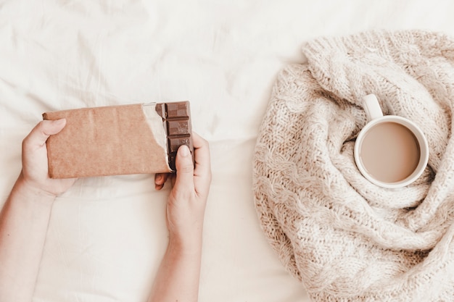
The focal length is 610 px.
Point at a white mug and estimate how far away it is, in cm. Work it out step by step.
Location: (389, 148)
Edge pixels: (365, 96), (407, 184)
Span in the image = √((407 − 365)² + (184 − 96)²) = 98 px
Real span ≈ 11.0 cm
Depth = focal length × real span ÷ span in the image = 610 × 11.0 ÷ 98 = 68.5 cm
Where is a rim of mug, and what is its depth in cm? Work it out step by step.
Location: (420, 142)
Edge pixels: (356, 137), (428, 161)
Span in the image = √((428 − 356)² + (161 − 137)²) = 76 px
Real span ≈ 8.4 cm
Depth = focal length × real span ÷ span in the image = 610 × 8.4 ÷ 76 = 67.4 cm
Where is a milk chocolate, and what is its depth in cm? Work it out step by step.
Location: (118, 139)
Edge pixels: (47, 151), (191, 129)
Span in the image = √((191 − 47)² + (151 − 129)²) = 146 px
Real span ≈ 16.7 cm
Depth = focal length × real span ÷ span in the image = 610 × 16.7 ÷ 146 = 69.8 cm
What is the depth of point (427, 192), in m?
0.702
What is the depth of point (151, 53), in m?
0.764
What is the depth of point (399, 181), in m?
0.680
